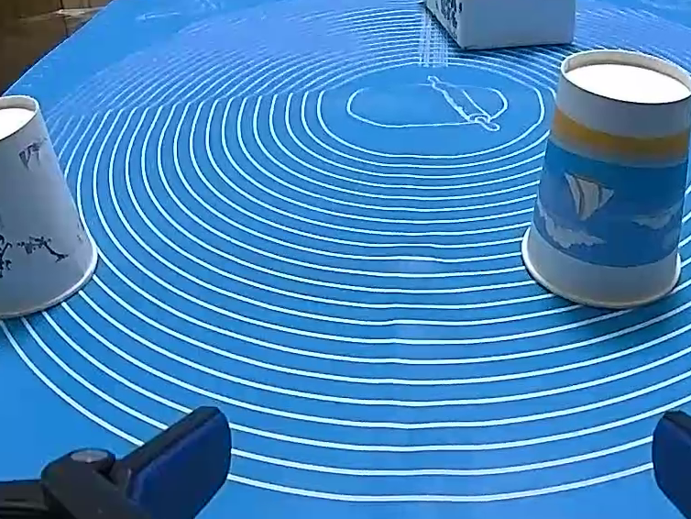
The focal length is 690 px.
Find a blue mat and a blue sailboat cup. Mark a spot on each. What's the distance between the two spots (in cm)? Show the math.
Blue mat: pixel (354, 389), depth ≈ 22.3 cm
Blue sailboat cup: pixel (609, 194), depth ≈ 23.1 cm
Difference in the image plane ≈ 10.9 cm
Depth difference = 23.1 - 22.3 = 0.8 cm
Straight-line distance = √(difference in the image plane² + depth difference²) = √(10.9² + 0.8²) = 10.9 cm
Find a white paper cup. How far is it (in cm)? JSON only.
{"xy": [14, 207], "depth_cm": 22.5}
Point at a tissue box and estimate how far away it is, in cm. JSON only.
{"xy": [499, 0], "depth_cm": 44.1}
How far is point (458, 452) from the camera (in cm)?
20.2
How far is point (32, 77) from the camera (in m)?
0.46
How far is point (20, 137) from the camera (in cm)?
22.0
